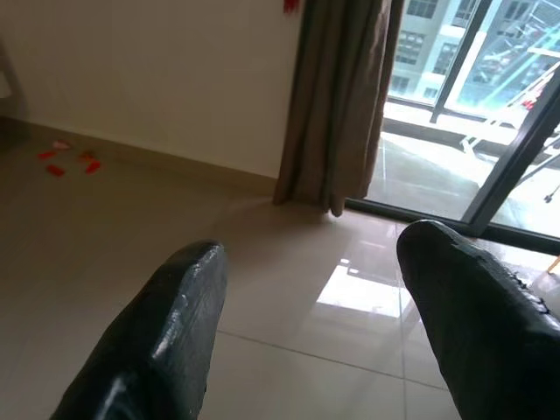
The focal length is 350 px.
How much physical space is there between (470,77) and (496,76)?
7.0 centimetres

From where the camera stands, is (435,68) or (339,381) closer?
(339,381)

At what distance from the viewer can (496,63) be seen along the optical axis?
99.2cm

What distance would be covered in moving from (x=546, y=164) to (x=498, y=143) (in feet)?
1.197

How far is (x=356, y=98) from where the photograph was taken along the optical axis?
902 millimetres

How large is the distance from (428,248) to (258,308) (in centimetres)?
85.9

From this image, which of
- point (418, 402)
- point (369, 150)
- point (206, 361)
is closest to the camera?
point (206, 361)

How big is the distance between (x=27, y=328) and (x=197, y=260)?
0.935m

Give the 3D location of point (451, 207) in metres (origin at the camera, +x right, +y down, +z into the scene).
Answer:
(0.629, -0.022, 1.287)

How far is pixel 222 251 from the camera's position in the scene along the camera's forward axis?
0.100 metres

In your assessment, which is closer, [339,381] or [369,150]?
[339,381]

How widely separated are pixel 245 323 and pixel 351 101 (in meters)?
0.623

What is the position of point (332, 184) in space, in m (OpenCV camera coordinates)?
(0.162, -0.089, 1.070)

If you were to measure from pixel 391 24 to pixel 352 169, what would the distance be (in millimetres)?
381

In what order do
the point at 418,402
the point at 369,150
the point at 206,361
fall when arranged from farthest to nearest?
the point at 369,150 > the point at 418,402 > the point at 206,361

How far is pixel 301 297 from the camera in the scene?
0.954m

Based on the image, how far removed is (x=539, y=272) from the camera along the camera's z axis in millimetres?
1217

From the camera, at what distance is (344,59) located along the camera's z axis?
86.9cm

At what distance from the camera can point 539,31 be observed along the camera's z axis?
0.928m

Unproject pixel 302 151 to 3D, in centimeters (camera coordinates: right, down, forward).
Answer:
(7.0, -18.9, 107.8)

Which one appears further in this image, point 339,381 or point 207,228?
point 207,228

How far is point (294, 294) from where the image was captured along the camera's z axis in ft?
3.148

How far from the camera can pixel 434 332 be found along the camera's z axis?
83 millimetres
